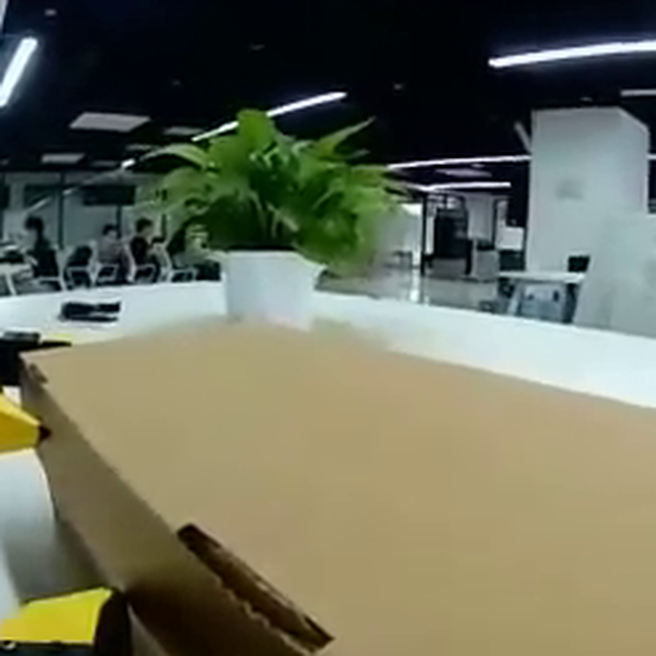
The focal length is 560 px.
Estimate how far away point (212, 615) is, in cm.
9.0
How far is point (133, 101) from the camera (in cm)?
485.3
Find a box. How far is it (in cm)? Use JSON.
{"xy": [440, 588], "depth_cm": 8.9}
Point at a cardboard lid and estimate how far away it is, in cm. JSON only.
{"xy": [517, 556], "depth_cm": 9.8}
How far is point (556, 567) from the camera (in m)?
0.095
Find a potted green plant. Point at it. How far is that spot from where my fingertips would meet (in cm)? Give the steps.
Where the fingertips would meet: pixel (457, 580), depth ≈ 12.8 cm
Potted green plant: pixel (289, 210), depth ≈ 73.0 cm
Ahead = object depth − fingertip depth = 73.0 − 12.8 = 60.2 cm
Right of the fingertips ≈ -17.7 cm
Down from the fingertips ≈ -24.9 cm
Straight-line distance = √(ahead² + right² + down²) = √(60.2² + (-17.7)² + (-24.9)²) = 67.5 cm
